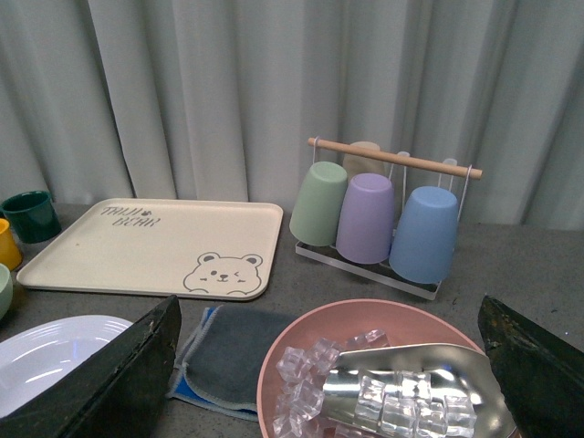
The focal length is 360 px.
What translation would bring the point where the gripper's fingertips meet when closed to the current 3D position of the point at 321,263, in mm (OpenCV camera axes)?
(39, 41, 484)

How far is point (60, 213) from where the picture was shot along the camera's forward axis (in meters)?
0.73

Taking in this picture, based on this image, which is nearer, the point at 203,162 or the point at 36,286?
the point at 36,286

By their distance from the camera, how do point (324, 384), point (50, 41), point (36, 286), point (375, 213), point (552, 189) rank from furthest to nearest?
point (552, 189) → point (50, 41) → point (36, 286) → point (375, 213) → point (324, 384)

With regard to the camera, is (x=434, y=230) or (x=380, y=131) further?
(x=380, y=131)

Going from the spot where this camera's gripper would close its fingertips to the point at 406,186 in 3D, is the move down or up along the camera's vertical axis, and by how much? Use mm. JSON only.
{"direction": "up", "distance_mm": 81}

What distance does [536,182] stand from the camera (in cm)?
66.6

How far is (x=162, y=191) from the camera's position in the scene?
73.5cm

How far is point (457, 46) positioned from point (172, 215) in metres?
0.58

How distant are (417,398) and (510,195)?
1.755 ft

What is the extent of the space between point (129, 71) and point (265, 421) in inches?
21.99

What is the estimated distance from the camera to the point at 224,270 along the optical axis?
56.5 centimetres

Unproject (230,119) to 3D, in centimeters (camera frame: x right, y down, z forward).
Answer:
(-10.8, -18.1, 63.0)

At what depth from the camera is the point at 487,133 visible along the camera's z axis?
656 millimetres

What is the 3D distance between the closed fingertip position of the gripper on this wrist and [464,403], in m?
0.24

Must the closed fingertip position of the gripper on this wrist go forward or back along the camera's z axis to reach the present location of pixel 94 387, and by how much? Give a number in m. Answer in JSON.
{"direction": "back", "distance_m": 0.034}

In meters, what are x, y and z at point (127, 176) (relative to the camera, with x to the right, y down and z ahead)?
(-0.332, -0.094, 0.727)

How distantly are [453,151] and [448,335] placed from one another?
0.39m

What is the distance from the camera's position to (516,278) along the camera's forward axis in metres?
0.55

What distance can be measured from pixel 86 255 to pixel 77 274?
47 millimetres

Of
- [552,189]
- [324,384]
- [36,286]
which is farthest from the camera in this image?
[552,189]

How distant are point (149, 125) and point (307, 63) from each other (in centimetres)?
29.9

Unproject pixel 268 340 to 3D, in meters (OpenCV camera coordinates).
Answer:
(-0.028, 0.139, 0.429)

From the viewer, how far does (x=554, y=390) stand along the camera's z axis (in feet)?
0.24

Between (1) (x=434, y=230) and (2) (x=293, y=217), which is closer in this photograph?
(1) (x=434, y=230)

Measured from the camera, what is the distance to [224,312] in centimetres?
46.3

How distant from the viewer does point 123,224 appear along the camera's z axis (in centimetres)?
68.3
